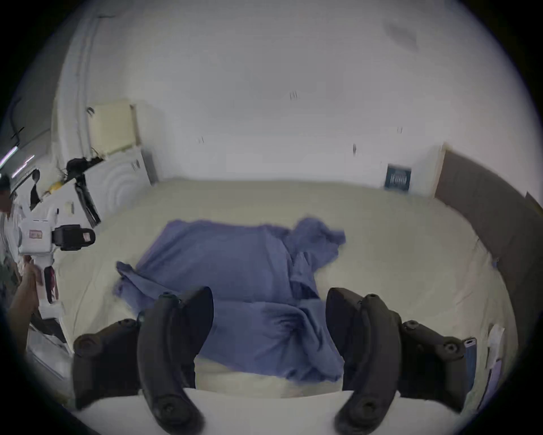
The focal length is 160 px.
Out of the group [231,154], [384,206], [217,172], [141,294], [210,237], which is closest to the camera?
[141,294]

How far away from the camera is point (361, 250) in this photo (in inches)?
15.05

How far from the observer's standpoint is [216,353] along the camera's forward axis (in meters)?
0.20

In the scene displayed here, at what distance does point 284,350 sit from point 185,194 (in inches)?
33.72

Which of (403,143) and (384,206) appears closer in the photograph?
(384,206)

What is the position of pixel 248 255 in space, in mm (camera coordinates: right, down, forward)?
(-60, 96, 398)

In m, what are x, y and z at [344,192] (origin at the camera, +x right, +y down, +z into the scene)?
(0.341, -0.119, 0.696)

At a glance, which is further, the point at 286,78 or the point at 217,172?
the point at 217,172

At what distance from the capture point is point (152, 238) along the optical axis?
48.9cm

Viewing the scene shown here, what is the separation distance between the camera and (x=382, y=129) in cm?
64.9

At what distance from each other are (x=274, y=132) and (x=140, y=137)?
1294mm

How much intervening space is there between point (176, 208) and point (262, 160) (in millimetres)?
564

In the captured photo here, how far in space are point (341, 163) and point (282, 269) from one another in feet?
2.43

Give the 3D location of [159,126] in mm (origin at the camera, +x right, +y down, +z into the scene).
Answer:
(-899, -737, 950)

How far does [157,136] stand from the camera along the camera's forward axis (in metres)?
1.01

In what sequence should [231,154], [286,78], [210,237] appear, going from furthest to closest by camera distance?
[231,154] > [286,78] > [210,237]

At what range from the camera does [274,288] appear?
1.029 ft

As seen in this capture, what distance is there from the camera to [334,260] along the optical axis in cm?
37.0

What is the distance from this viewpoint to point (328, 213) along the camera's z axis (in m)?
0.55

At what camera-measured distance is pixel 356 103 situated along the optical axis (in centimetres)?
62.1

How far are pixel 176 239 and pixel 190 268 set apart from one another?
146 millimetres

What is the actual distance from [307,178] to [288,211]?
0.39m

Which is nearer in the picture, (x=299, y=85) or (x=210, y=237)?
(x=210, y=237)
